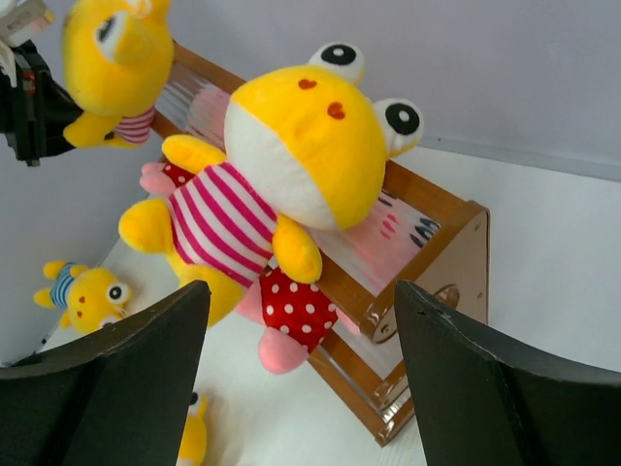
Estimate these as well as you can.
If a spotlight crossed the photo starting at the left edge, would it light the blue-striped shirt near (59, 293) after or before lighting the centre?

Before

If the blue-striped shirt near (59, 293) were dragged vertically to the bottom of the photo, would the bottom-left quarter contain it?

Yes

